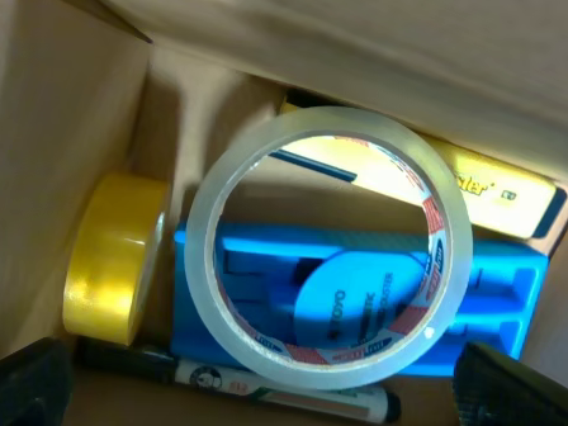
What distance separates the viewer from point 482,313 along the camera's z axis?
0.153m

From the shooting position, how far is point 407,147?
128 millimetres

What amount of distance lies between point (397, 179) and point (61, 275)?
0.111 meters

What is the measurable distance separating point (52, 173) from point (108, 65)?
0.035 m

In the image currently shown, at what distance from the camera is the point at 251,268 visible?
14.1cm

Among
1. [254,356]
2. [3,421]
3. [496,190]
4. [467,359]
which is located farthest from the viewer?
[496,190]

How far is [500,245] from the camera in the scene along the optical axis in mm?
164

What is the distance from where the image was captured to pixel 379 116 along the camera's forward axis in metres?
0.126

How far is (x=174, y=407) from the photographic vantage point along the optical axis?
0.509ft

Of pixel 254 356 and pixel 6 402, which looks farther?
pixel 254 356

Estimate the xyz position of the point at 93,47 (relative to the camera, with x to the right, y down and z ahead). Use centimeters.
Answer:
(-4.5, -3.9, 9.3)

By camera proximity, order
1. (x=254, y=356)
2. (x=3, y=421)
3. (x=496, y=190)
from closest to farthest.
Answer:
(x=3, y=421) < (x=254, y=356) < (x=496, y=190)

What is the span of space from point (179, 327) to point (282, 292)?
4.3cm

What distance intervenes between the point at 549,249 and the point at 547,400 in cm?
13.6

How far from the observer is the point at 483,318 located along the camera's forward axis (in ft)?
0.506

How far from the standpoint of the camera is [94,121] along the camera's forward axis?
105 millimetres

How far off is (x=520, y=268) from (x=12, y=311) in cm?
16.3

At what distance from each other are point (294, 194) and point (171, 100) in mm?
57

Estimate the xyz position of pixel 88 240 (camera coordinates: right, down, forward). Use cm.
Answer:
(-5.5, 0.8, 11.1)

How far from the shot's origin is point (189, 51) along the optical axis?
0.442ft

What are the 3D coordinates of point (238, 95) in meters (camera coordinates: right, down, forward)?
(-0.017, -0.043, 0.150)

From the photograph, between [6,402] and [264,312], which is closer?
[6,402]

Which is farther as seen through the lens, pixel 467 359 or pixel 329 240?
pixel 329 240
